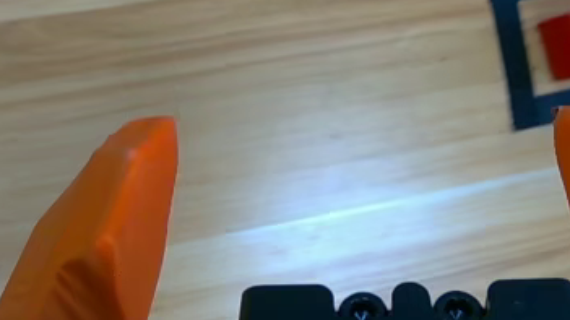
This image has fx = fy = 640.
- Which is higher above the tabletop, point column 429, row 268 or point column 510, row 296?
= point column 510, row 296
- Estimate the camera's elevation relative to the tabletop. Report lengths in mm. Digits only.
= 378
